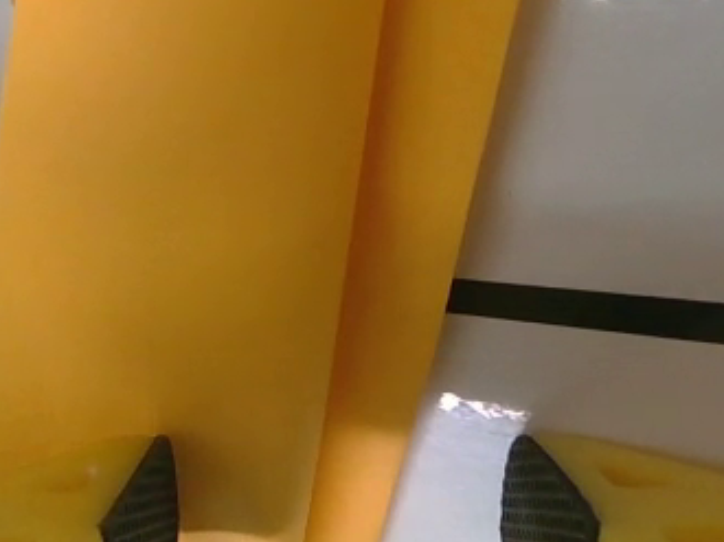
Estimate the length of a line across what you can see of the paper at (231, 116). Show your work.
True span ≈ 4.9 cm
Opposite edges: (9, 62), (473, 176)
Span in pixels = √((473 − 9)² + (176 − 62)²) = 478 px
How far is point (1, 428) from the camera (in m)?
0.10
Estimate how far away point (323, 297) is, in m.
0.09
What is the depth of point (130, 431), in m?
0.09
